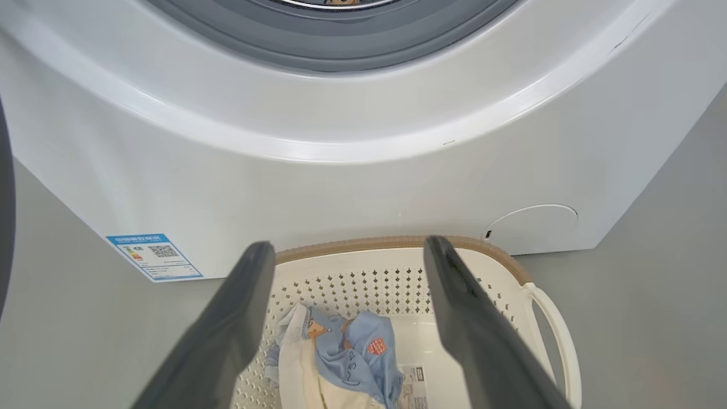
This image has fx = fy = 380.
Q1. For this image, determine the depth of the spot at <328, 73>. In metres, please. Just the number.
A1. 0.280

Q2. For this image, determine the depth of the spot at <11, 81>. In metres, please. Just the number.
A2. 0.238

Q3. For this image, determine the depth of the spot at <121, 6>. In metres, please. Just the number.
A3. 0.223

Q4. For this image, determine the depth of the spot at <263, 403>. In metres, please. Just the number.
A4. 0.372

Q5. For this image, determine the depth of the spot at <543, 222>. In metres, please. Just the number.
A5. 0.436

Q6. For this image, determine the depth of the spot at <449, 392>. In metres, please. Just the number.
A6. 0.422

